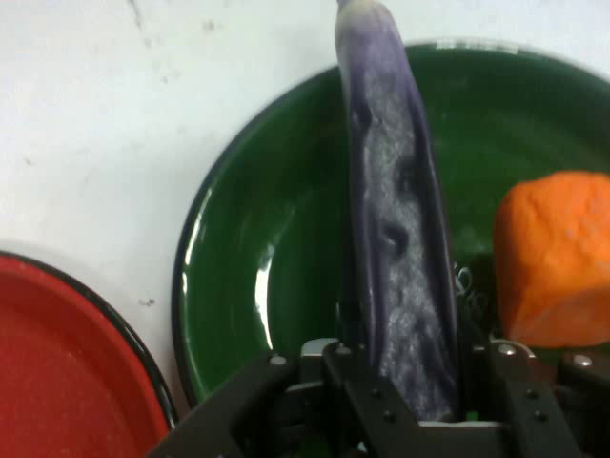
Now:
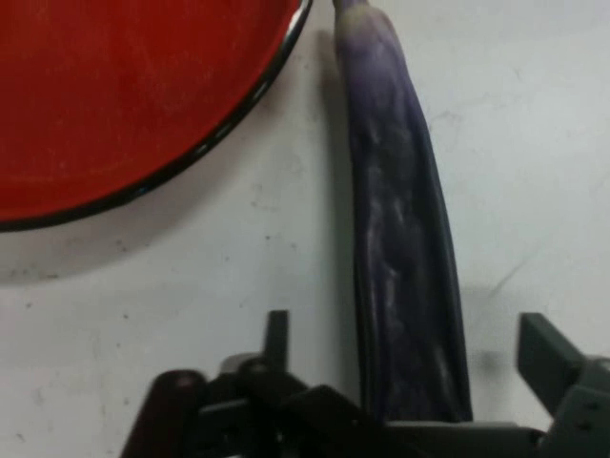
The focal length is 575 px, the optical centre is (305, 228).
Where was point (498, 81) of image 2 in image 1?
out of view
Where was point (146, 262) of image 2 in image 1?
out of view
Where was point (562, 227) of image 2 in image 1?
out of view
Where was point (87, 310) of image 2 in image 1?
out of view
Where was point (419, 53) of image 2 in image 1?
out of view
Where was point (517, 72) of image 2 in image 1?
out of view
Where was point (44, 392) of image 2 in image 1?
out of view
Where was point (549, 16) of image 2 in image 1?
out of view
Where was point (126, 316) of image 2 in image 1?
out of view
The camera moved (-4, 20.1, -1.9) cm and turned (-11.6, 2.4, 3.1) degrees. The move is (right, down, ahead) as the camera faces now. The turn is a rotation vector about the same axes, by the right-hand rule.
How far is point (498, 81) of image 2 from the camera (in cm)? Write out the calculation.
In image 1: out of view, so can't triangulate
Estimated depth ≈ 23.4 cm
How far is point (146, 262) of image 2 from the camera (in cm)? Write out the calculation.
In image 1: out of view, so can't triangulate
Estimated depth ≈ 23.2 cm
